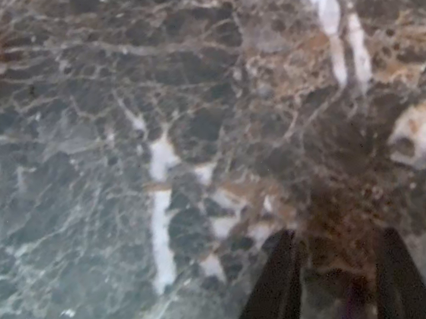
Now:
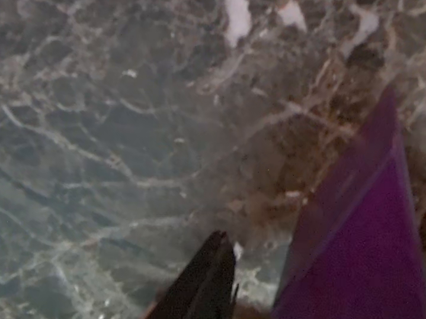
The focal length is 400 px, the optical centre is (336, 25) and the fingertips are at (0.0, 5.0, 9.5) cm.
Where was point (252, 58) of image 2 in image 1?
[177, 305]
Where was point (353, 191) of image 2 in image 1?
out of view
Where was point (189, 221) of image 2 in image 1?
out of view
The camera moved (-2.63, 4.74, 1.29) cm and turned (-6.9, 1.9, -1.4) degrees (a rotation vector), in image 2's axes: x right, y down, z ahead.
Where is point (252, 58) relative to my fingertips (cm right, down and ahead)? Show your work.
In image 1: (177, 305)
Lens distortion: small, but non-square pixels can throw off triangulation
Depth ≈ 9.8 cm
Right of the camera = (x - centre x) * depth / focal length = (252 - 336) * 9.8 / 400 = -2.1 cm
Down from the camera = (y - centre y) * depth / focal length = (58 - 25) * 9.8 / 400 = 0.8 cm
From the fingertips = (right, down, depth) - fingertips = (-2.1, 0.8, 9.8) - (0.0, 5.0, 9.5) = (-2.1, -4.2, 0.3) cm
Is that point where the fingertips would close? no
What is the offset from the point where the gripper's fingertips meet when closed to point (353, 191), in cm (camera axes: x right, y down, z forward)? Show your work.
In image 1: out of view, so can't triangulate
Depth ≈ 8.6 cm
Right of the camera ≈ 0.4 cm
Down from the camera ≈ 3.3 cm
From the fingertips = (right, down, depth) - fingertips = (0.4, 3.3, 8.6) - (0.0, 5.0, 9.5) = (0.4, -1.7, -0.9) cm
Is that point where the fingertips would close? no
